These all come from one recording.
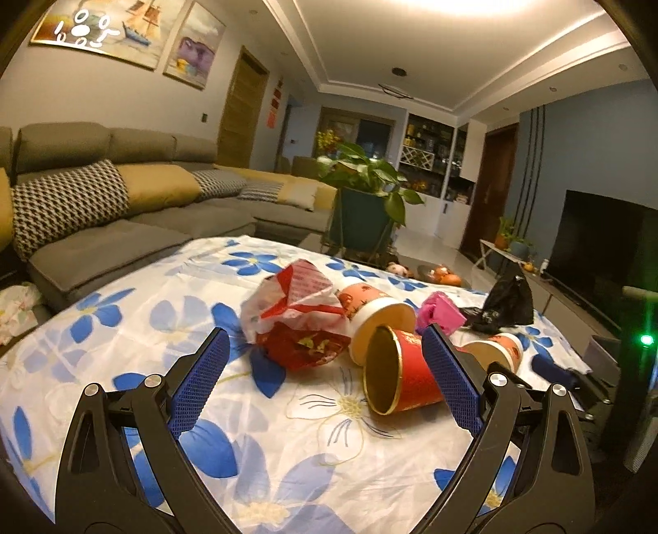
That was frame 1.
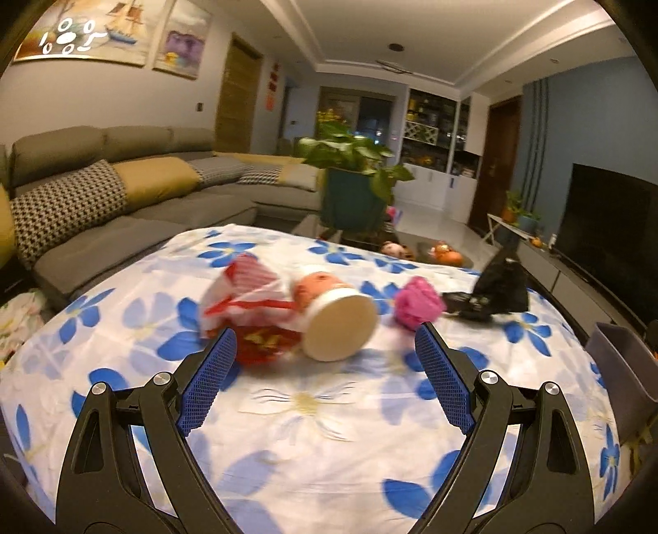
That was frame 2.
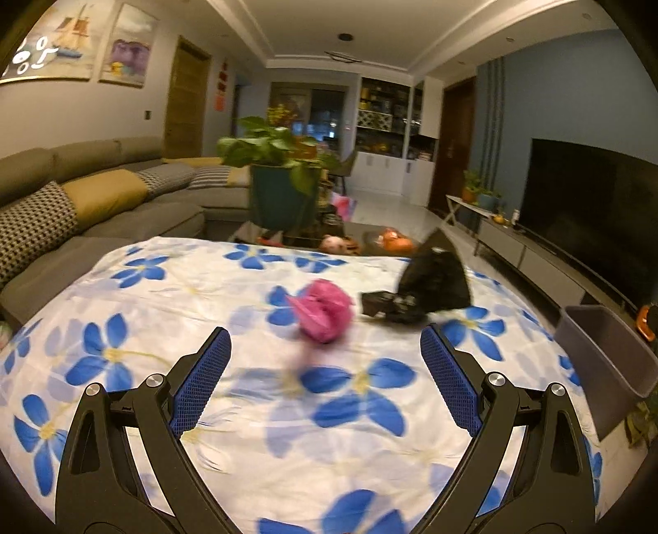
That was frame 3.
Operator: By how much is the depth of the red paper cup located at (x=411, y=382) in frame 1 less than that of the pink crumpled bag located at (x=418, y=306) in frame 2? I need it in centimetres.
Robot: 9.2
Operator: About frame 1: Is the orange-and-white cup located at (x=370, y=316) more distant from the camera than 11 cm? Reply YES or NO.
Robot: YES
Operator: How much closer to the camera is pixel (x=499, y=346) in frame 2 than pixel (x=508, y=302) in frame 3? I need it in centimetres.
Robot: 7.9
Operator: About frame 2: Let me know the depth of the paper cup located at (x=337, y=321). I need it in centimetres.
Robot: 19.8
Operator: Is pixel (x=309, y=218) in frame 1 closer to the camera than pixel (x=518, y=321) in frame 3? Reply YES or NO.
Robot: NO
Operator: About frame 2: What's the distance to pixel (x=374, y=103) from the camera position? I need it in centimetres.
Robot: 419.5
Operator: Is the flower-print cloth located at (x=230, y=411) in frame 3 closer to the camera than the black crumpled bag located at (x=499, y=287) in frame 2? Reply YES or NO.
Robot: YES
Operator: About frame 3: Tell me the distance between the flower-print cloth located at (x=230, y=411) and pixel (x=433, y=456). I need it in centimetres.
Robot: 16.1
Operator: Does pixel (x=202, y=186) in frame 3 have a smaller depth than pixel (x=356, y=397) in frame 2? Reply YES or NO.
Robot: NO
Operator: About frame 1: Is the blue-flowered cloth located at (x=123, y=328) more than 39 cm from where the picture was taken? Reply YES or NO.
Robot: NO
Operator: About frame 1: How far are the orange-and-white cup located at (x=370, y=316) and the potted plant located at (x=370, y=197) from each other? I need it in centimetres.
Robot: 43.7
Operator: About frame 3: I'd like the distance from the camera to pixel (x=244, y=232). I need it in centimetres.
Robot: 91.6
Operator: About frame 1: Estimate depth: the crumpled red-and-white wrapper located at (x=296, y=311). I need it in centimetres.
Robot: 18.1
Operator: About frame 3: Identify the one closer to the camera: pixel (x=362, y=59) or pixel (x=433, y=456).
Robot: pixel (x=433, y=456)
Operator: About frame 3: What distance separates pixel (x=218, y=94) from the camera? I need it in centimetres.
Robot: 293.6
